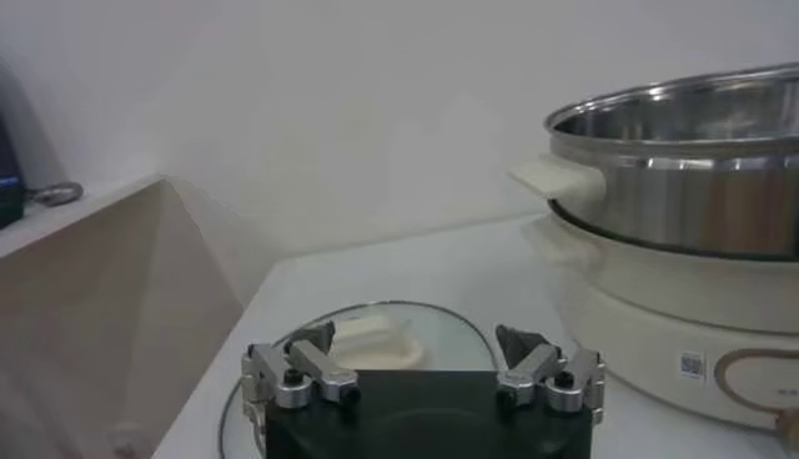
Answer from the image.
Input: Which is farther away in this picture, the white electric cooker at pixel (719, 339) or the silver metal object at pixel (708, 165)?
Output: the white electric cooker
